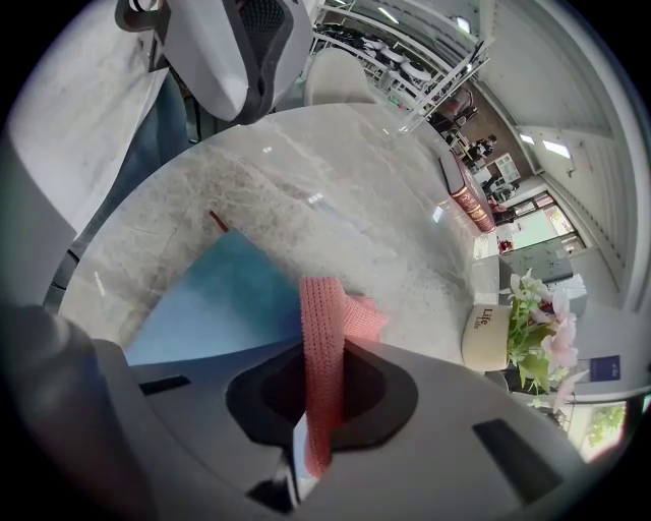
If you measured straight from the point at (360, 128) to the point at (234, 227) with a ruler, what would you get in m?
0.264 metres
At which pixel can you see a folded pink cloth, and how far away, in m?
(323, 341), 0.077 metres
